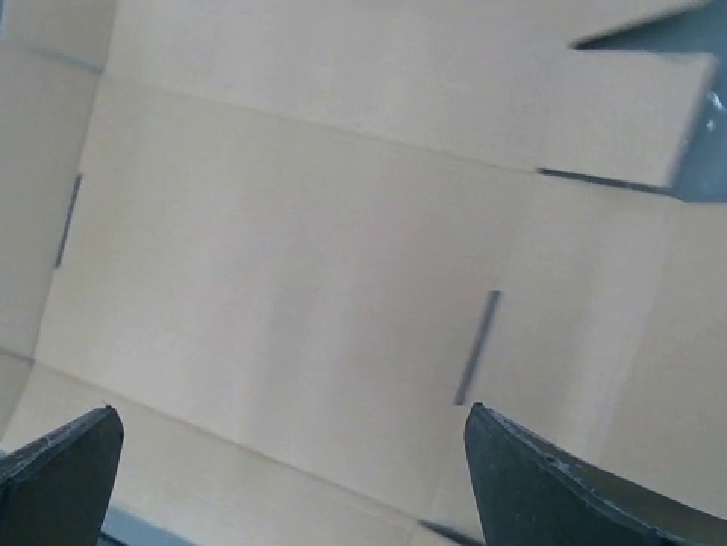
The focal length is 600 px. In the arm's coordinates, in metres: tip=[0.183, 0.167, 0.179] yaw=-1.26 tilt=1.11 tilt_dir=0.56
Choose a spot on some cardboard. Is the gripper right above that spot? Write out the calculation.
Cardboard: pixel (305, 158)
Going straight down, the gripper lands at: (444, 433)
Error right in the picture: about -0.074 m
Error up in the picture: about 0.158 m
Picture right, in the arm's axes = (cos(yaw), sin(yaw)) = (cos(-1.26), sin(-1.26)) = (0.306, -0.952)
Picture up, in the arm's axes = (-sin(yaw), cos(yaw)) = (0.952, 0.306)
Move = error right * picture right + error up * picture up = -0.074 * (0.306, -0.952) + 0.158 * (0.952, 0.306) = (0.128, 0.119) m
New position = tip + move = (0.183, 0.167) + (0.128, 0.119) = (0.311, 0.286) m
Length of the move = sqrt(0.128^2 + 0.119^2) = 0.175 m
Lined up (within 0.02 m)? 0.175 >= 0.02, so no
